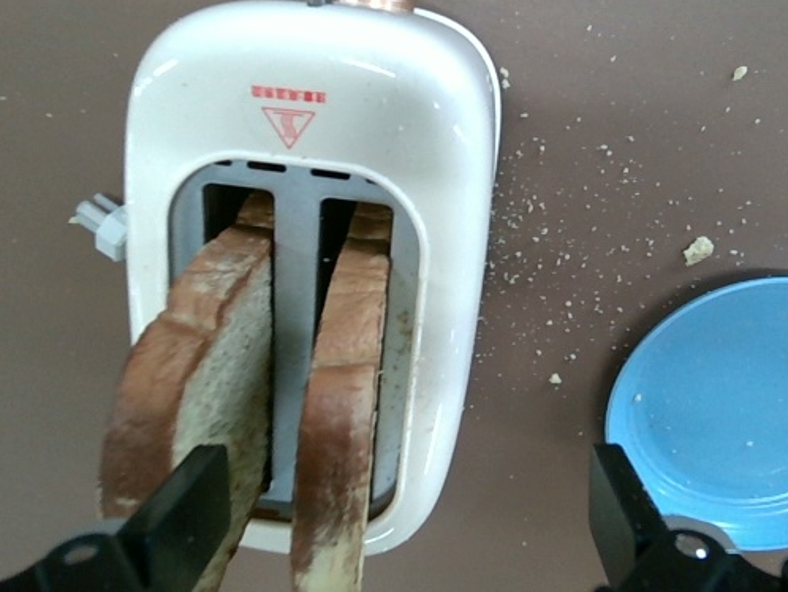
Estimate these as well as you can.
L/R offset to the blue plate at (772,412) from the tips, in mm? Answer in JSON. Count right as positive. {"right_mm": 220}
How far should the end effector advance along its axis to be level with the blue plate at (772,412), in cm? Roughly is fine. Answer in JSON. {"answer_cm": 23}
